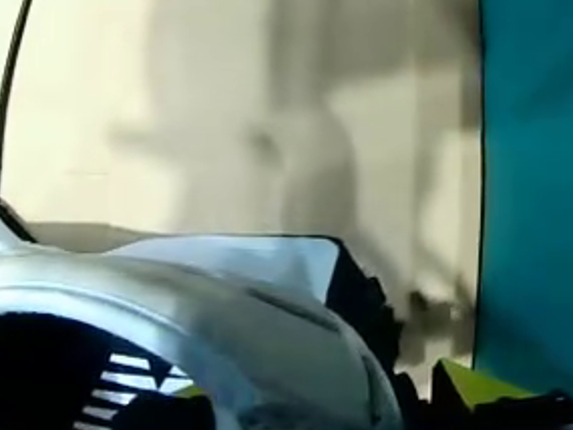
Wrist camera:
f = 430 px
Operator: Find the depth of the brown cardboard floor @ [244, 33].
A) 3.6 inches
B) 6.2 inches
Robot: B)
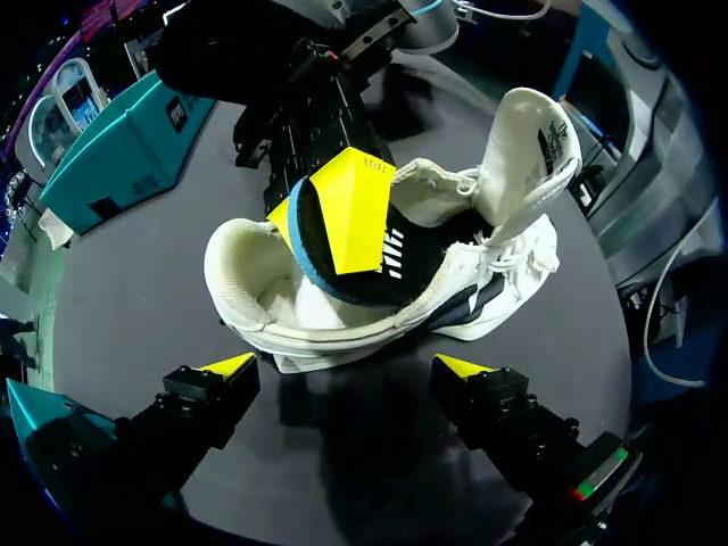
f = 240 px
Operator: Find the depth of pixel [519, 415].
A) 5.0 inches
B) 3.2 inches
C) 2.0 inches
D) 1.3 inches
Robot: C)
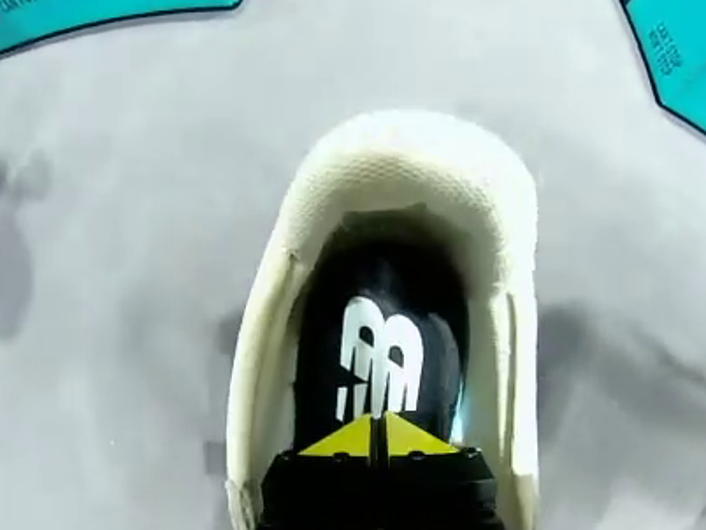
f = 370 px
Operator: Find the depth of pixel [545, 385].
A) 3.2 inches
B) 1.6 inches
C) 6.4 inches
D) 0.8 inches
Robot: C)
